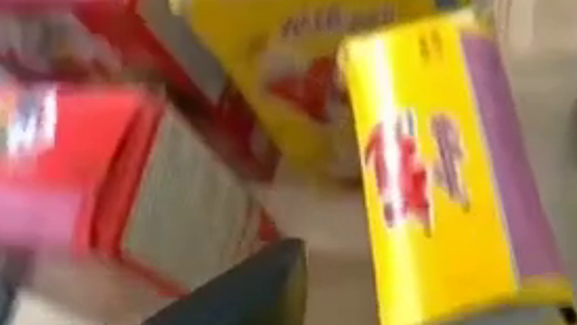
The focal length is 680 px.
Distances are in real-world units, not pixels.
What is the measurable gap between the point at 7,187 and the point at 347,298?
13.1 cm

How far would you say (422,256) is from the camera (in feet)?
0.42

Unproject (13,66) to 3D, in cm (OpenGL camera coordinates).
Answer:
(-8.6, 3.1, -23.6)

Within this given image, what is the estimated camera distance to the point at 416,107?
14.0 cm

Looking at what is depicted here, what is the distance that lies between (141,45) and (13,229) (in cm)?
6.8

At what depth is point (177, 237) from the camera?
7.27 inches

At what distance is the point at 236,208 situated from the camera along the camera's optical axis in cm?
21.3

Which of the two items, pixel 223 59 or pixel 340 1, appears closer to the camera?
pixel 340 1

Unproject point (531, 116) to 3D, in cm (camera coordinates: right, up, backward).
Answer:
(9.9, 1.9, -26.5)

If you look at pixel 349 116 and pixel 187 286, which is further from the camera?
pixel 349 116

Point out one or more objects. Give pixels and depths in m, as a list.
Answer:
- fallen yellow box (452,204): 0.130 m

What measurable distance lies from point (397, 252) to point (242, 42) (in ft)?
0.28

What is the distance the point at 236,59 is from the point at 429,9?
0.06m

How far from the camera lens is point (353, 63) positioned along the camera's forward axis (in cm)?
15.3

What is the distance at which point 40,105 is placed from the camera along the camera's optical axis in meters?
0.18

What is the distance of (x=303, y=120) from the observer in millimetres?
228

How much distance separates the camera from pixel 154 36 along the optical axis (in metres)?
0.20

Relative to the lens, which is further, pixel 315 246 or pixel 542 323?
pixel 315 246
